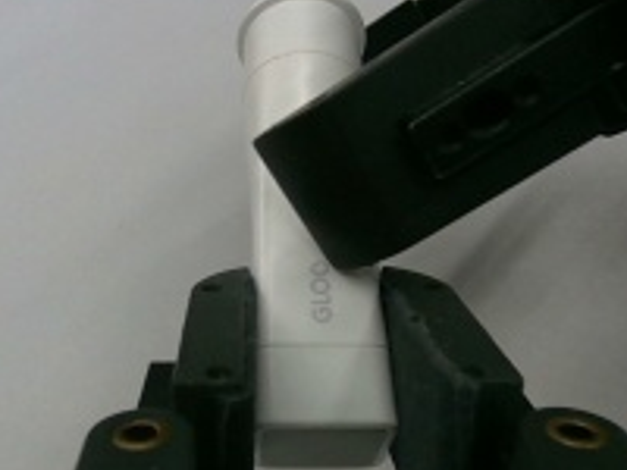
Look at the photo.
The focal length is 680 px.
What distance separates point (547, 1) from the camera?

I'd estimate 0.09 m.

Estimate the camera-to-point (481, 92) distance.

Around 0.08 m.

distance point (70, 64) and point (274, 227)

Around 0.27 m.

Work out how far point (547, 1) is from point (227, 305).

My estimate is 0.05 m.

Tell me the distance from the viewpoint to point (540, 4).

I'd say 0.08 m.

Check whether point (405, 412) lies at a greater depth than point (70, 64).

No

